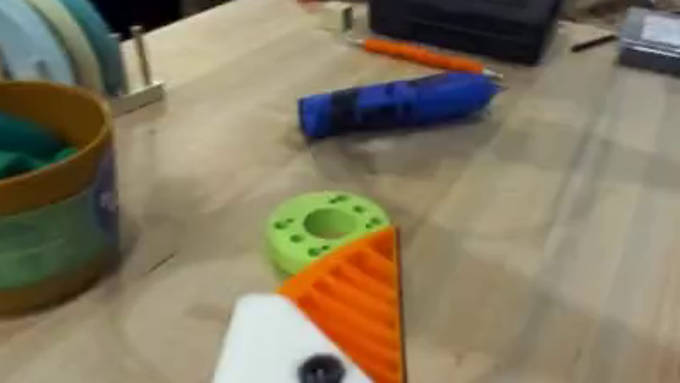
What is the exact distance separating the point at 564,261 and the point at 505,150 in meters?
0.167

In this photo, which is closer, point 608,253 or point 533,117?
point 608,253

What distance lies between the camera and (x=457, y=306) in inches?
15.89

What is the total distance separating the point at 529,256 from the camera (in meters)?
0.450

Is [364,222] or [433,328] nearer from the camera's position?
[433,328]

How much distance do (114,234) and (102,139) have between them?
73 millimetres

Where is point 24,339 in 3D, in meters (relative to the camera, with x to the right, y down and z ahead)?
(-0.181, 0.086, 0.379)

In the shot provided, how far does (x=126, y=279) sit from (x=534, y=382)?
0.268m

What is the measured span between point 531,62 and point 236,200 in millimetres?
444

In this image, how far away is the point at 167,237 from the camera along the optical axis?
0.461 metres

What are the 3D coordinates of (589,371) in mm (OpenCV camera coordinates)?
(150, 108, 359)

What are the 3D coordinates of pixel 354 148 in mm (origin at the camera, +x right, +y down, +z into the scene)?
(14, -39, 578)

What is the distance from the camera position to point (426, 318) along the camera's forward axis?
39.4cm

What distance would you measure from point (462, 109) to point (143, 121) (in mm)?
305

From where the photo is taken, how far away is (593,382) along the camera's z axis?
0.352 m

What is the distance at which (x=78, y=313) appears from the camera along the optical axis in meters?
0.397

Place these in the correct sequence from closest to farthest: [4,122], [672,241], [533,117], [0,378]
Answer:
1. [0,378]
2. [4,122]
3. [672,241]
4. [533,117]

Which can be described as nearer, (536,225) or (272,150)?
(536,225)

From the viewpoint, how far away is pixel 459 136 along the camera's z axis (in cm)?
60.3

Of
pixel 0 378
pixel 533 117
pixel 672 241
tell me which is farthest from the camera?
pixel 533 117

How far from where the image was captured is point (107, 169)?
392 mm

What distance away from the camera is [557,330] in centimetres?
38.7

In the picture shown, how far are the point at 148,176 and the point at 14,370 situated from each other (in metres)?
0.204
